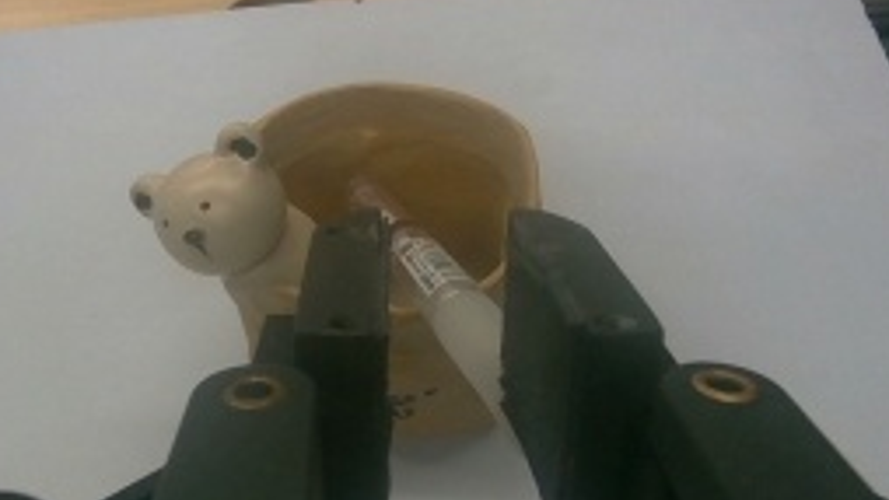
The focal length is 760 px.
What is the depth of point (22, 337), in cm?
26.4
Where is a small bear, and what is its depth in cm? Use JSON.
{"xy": [236, 232], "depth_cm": 15.2}
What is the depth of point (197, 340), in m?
0.253
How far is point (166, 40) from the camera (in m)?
0.335
